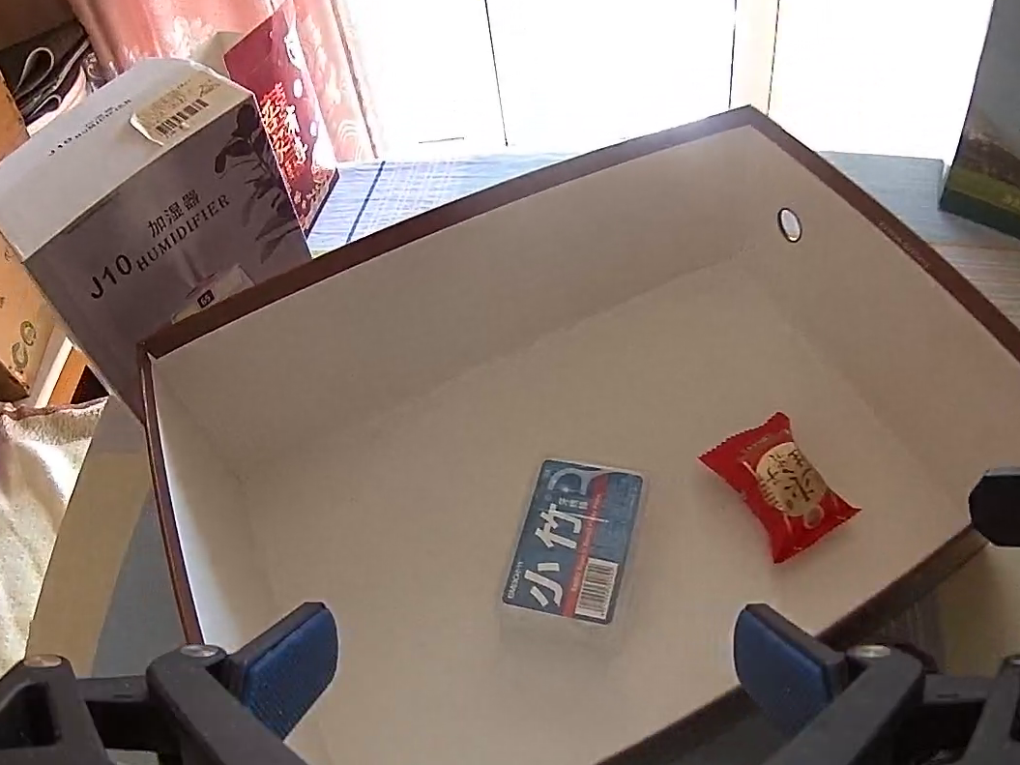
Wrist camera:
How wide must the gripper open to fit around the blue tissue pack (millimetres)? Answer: ~49 millimetres
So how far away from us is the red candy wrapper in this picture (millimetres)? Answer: ~326 millimetres
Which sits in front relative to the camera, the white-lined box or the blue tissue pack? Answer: the blue tissue pack
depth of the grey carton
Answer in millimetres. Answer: ~289 millimetres
